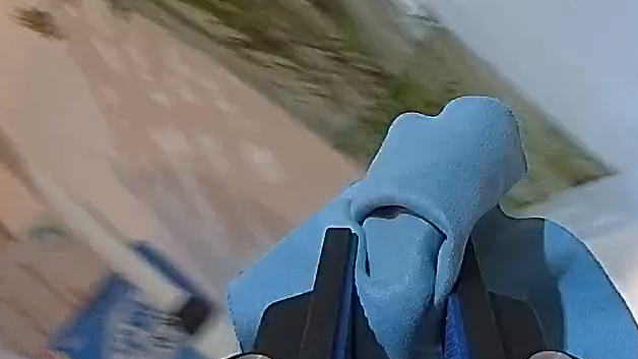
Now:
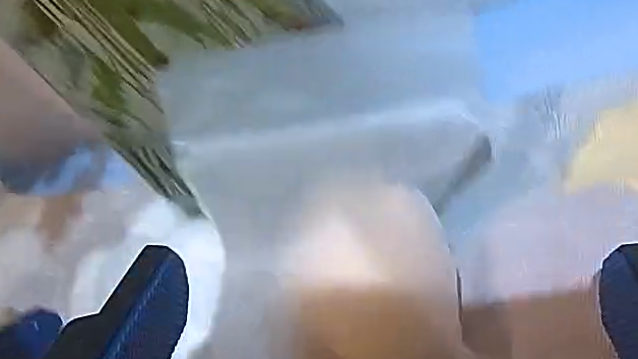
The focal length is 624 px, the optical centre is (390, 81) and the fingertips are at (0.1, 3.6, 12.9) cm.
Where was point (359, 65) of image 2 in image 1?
out of view
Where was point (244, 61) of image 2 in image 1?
[578, 197]
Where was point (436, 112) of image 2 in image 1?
out of view
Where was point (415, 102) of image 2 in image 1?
out of view
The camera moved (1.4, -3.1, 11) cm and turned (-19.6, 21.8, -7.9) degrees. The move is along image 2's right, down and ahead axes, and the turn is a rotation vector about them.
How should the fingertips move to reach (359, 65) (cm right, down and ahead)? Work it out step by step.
Same point in image 1: out of view, so can't triangulate
Depth by eye ≈ 14.8 cm
Right of the camera = (x − centre x) × depth / focal length = (359 − 390) × 14.8 / 624 = -0.7 cm
Down from the camera = (y − centre y) × depth / focal length = (65 − 81) × 14.8 / 624 = -0.4 cm
From the fingertips = (right, down, depth) − fingertips = (-0.7, -0.4, 14.8) − (0.1, 3.6, 12.9) = (-0.8, -4.0, 1.9) cm
Between the fingers? no
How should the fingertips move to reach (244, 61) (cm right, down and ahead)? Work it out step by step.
Same point in image 1: (578, 197)
Lens distortion: too large to triangulate
Depth by eye ≈ 15.3 cm
Right of the camera = (x − centre x) × depth / focal length = (244 − 390) × 15.3 / 624 = -3.6 cm
Down from the camera = (y − centre y) × depth / focal length = (61 − 81) × 15.3 / 624 = -0.5 cm
From the fingertips = (right, down, depth) − fingertips = (-3.6, -0.5, 15.3) − (0.1, 3.6, 12.9) = (-3.7, -4.1, 2.4) cm
Between the fingers? no
